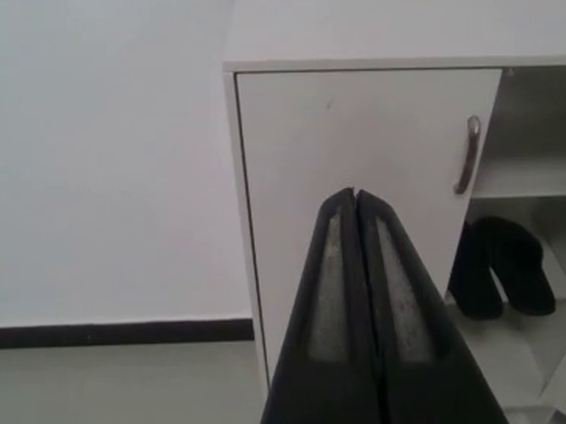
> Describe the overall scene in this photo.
A dark two-fingered gripper reaches up from the bottom of the view in front of a white cabinet. To the left is a plain pale wall above a light floor, and to the right are open compartments with some dark items inside.
> As seen in the photo, which lies farther from the camera: the spot at <25, 144> or the shelf at <548, 176>?
the spot at <25, 144>
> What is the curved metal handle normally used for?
Pulling a door open or closed
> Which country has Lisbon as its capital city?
Lisbon is the capital of Portugal.
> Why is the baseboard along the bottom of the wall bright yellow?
The baseboard isn't bright yellow; it is black or very dark.
> Tell me if the spot at <85, 296> is beyond 0.57 m from the camera.
yes
